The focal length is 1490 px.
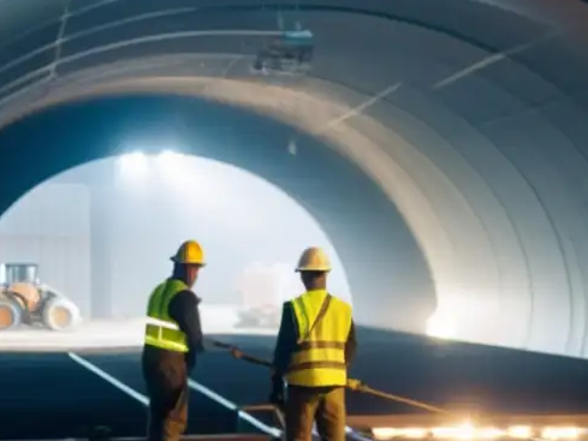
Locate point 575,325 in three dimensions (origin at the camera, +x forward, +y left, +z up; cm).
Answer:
(2350, -448, -167)

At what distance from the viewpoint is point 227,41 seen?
67.5ft

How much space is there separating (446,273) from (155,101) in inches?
265

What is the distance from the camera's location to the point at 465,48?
1922cm

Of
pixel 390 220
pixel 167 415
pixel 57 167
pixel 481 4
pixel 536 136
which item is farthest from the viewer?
pixel 390 220

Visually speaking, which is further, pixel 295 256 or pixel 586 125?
pixel 295 256

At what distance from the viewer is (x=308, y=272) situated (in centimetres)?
1027

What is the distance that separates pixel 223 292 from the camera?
56718mm

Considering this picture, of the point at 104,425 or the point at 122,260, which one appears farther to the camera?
the point at 122,260

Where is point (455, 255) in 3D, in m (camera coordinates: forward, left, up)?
(28.42, -3.09, -0.67)

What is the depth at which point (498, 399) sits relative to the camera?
1629 cm

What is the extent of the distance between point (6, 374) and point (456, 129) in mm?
7772

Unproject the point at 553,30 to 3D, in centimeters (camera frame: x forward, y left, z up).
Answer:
(1685, -296, 216)

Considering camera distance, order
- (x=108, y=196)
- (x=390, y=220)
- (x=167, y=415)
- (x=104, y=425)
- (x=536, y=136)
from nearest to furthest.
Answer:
(x=167, y=415), (x=104, y=425), (x=536, y=136), (x=390, y=220), (x=108, y=196)

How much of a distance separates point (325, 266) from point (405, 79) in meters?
12.0

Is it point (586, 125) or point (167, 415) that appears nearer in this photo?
point (167, 415)

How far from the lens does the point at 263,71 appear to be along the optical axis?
69.4 ft

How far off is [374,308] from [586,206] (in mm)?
12371

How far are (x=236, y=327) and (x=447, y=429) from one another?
27895 mm

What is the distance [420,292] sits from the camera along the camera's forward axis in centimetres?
3069

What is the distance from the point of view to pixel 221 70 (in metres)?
23.6

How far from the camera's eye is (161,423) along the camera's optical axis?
11.5 m

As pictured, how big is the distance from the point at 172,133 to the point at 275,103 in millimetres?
2446
